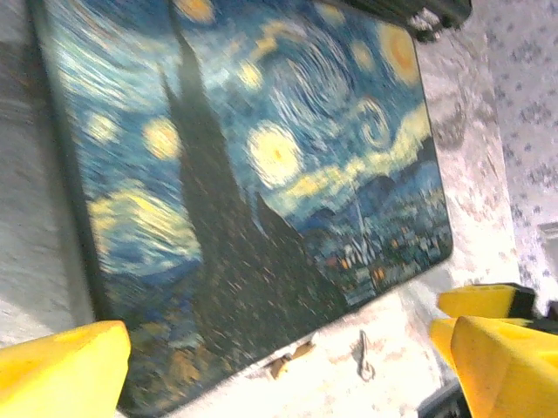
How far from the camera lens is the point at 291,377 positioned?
259mm

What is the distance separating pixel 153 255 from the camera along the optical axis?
123mm

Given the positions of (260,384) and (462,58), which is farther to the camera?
(462,58)

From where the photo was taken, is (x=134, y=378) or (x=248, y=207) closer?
(x=134, y=378)

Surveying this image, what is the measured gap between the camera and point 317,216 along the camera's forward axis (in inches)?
6.94

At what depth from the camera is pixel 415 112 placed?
24.4cm

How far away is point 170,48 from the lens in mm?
135

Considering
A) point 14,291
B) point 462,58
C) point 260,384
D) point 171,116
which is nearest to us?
point 171,116

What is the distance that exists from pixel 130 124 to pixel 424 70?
41.9 cm

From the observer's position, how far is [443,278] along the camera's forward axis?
411 mm

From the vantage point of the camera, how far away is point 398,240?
0.217 meters

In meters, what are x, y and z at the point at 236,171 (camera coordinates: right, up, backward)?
(-0.020, 0.017, -0.149)

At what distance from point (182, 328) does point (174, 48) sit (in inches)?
4.33

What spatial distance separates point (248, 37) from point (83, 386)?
149 mm

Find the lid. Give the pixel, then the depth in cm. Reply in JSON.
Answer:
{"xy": [254, 166], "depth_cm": 15.5}

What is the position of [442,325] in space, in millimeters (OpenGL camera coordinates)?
(121, -88, -258)

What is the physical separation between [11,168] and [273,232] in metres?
0.134

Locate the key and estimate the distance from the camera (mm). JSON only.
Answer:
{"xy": [364, 357], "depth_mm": 310}

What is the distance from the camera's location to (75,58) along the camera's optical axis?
0.375ft
